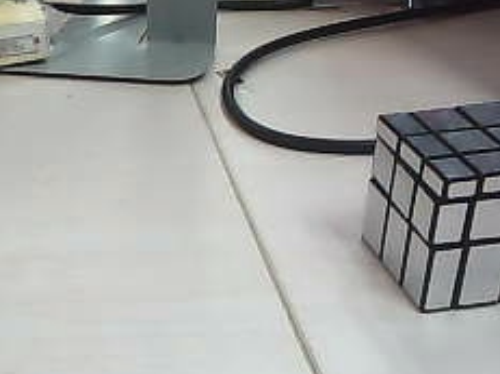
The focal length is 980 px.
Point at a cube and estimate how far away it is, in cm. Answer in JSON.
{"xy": [479, 191], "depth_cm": 34.1}
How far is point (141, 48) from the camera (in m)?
0.60
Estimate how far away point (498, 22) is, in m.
0.63
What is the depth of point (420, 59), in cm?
58.2
